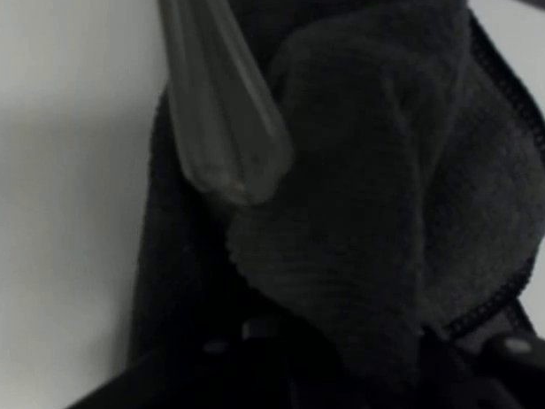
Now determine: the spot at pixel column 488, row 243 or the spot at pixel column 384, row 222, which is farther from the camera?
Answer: the spot at pixel column 488, row 243
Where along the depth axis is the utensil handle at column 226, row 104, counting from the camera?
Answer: ~128 mm
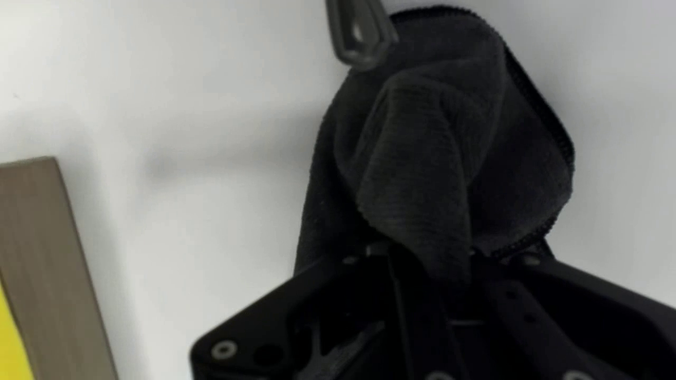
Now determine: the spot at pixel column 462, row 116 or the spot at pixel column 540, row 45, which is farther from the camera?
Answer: the spot at pixel column 540, row 45
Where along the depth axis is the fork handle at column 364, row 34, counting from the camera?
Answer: ~116 mm
